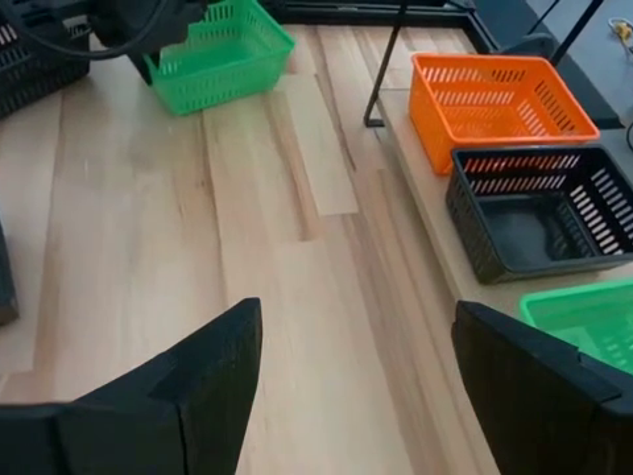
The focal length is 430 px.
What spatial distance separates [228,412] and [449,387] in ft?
0.982

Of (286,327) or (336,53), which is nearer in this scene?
(286,327)

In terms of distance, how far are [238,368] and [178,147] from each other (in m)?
0.381

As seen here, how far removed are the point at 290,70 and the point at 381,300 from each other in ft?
1.008

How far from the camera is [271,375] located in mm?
321

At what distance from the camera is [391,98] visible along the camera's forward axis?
0.450 metres

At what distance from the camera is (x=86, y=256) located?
34.8 centimetres

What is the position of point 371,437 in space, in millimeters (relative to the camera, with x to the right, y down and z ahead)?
(40, 146, 308)

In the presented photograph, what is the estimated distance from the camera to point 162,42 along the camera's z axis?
339mm

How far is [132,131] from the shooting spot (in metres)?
0.427

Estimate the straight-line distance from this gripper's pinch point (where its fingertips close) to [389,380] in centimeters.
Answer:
24.7

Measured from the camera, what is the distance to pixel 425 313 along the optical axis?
1.208 ft

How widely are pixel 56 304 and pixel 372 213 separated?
0.279m

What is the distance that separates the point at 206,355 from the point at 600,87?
2.730 m

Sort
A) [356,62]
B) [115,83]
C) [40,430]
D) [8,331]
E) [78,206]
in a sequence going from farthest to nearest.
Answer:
[356,62] → [115,83] → [78,206] → [8,331] → [40,430]

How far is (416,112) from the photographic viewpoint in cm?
41.8

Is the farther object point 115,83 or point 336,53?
point 336,53

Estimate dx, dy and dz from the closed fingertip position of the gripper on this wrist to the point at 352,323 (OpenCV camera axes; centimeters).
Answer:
(1.8, 5.2, 24.4)

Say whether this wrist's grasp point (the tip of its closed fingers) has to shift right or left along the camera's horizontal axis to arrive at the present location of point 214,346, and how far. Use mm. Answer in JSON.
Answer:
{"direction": "left", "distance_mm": 30}

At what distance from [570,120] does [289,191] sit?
274 millimetres

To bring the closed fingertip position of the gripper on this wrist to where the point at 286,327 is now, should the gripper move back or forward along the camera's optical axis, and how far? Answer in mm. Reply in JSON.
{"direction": "forward", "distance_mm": 233}

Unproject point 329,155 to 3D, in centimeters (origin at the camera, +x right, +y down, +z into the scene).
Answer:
(1.3, -8.6, 45.0)

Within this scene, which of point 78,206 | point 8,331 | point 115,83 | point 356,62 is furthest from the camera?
point 356,62

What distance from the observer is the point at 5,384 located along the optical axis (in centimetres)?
29.0

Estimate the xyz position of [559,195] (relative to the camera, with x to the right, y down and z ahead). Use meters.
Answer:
(0.233, -0.040, 0.404)

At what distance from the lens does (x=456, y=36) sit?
62.0 centimetres

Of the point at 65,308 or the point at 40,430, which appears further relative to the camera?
the point at 65,308
